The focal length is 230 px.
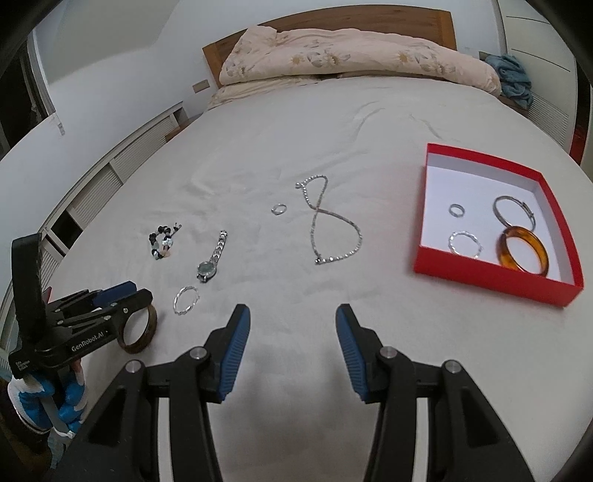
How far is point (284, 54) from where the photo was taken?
92.3 centimetres

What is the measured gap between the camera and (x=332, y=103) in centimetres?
59.5

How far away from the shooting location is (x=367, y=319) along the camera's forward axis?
0.567ft

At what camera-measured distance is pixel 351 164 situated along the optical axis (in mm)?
327

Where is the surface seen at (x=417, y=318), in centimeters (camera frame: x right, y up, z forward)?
(10.1, -5.6, 16.0)

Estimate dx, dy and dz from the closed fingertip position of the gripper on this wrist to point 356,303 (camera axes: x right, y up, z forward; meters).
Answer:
(0.052, -0.009, 0.056)

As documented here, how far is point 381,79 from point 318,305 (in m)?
1.138

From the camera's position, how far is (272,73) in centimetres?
98.9

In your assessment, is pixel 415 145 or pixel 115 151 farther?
pixel 115 151

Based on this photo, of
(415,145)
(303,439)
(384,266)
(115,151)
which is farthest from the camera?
(115,151)

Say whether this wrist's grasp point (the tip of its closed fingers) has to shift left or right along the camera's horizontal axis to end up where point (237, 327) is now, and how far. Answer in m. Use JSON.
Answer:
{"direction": "left", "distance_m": 0.027}

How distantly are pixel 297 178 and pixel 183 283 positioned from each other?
220mm

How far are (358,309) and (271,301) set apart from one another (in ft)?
0.262

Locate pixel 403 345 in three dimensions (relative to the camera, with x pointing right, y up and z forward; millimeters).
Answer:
(84, -74, 150)

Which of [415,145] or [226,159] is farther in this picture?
[226,159]

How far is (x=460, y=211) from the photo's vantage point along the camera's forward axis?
0.212 meters

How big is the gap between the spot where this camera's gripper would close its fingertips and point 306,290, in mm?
78

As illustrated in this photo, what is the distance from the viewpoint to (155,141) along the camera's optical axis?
142.7 cm

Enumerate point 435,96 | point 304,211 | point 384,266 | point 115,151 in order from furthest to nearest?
point 115,151 > point 435,96 > point 304,211 > point 384,266

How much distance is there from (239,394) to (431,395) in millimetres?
148

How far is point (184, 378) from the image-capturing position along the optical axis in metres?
0.061

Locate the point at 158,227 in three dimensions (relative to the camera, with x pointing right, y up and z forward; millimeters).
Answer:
(-235, 38, 346)

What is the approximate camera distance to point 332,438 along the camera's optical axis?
0.118 meters

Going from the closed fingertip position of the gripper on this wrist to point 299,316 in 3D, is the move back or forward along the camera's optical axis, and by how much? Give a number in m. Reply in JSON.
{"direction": "forward", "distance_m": 0.062}

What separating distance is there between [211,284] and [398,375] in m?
0.219

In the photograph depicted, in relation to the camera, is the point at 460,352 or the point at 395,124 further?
the point at 395,124
